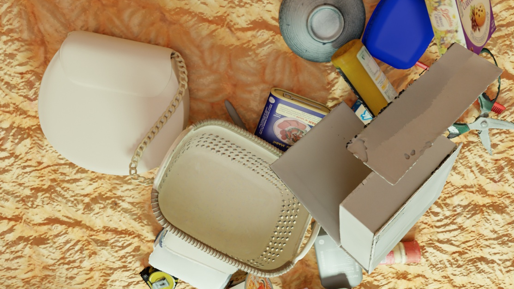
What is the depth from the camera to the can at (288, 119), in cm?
69.7
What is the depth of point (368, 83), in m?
0.63
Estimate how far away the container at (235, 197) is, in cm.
65.3
